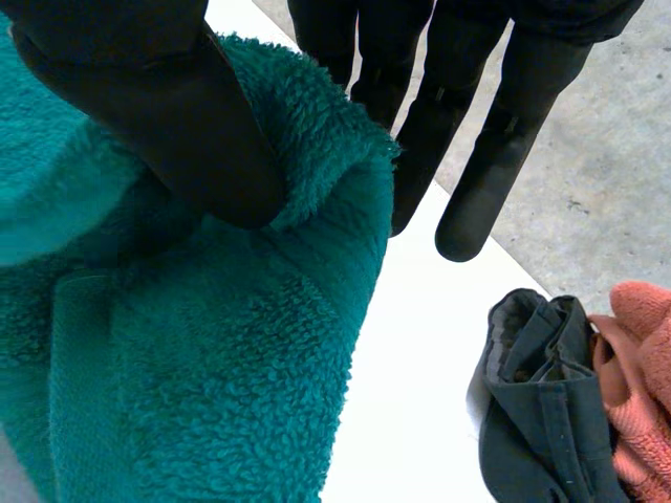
Q1. I'd like the distance from the camera to the spot at pixel column 523, row 230. (Unit: meters) No need to be exact.
A1. 0.57 m

Q2. Work out how far the spot at pixel column 354, row 480 is from the camera's viewpoint. (Unit: meters) No need to be exact.
A2. 0.18 m

Q3. What distance is the spot at pixel column 223, row 29 from the camera at in meters? No need to be exact.
A3. 0.46 m

